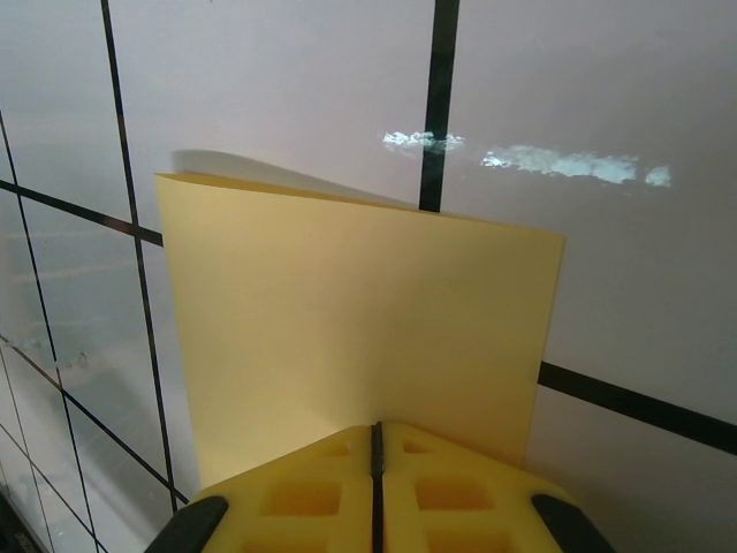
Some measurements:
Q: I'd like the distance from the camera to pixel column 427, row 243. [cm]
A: 7.5 cm.
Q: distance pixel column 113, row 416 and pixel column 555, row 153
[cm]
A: 20.1 cm.
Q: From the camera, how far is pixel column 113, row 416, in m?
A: 0.191 m.
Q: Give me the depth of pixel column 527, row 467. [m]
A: 0.075 m.
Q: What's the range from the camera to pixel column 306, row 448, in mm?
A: 80 mm.
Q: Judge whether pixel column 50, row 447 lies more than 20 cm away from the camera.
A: Yes.
